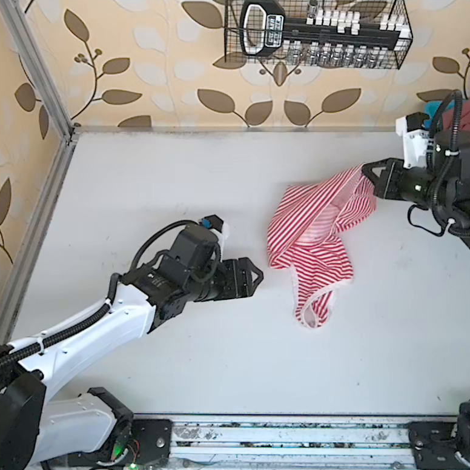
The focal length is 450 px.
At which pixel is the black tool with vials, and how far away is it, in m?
(319, 34), 0.851 m
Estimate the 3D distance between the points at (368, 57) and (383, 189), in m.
0.317
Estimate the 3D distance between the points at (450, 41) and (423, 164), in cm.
48.3
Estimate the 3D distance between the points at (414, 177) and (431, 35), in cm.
50.2
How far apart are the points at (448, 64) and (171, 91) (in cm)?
70.1
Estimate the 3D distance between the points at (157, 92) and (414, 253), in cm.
74.7
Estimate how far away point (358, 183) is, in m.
0.814
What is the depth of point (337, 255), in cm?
95.6
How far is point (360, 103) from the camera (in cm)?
118.9
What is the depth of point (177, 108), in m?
1.214
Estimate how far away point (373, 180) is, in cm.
78.1
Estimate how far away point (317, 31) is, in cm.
84.6
